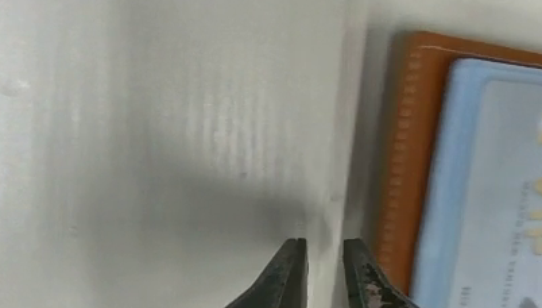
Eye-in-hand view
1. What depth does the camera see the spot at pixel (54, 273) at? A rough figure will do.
136mm from the camera.
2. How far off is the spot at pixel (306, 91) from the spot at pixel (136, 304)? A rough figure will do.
Roughly 67mm in a straight line.
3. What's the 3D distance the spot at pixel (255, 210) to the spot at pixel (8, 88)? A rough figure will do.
Somewhere around 62mm.
